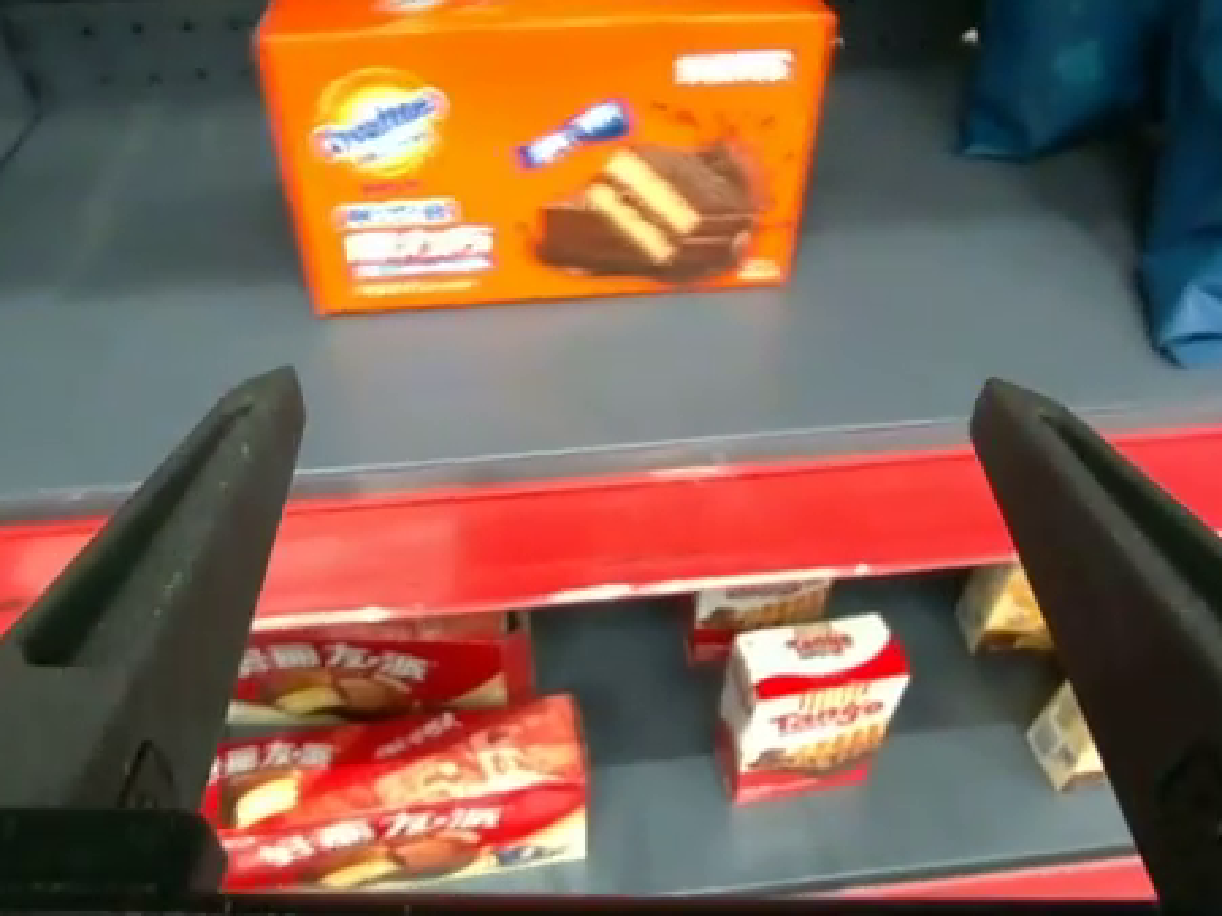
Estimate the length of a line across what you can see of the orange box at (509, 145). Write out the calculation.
Real size: about 17.7 cm
Edges: (280, 154), (814, 134)
Size in the image = sqrt((814 - 280)^2 + (154 - 134)^2) = 534 px
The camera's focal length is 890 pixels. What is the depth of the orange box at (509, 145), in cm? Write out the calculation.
Distance from the camera = focal length * real size / size in the image = 890 * 17.7 / 534 = 29.5 cm
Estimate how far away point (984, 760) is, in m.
0.623
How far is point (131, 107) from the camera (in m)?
0.480
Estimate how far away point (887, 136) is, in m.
0.435
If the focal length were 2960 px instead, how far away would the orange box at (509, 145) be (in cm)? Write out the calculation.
Distance from the camera = focal length * real size / size in the image = 2960 * 17.7 / 534 = 98.1 cm
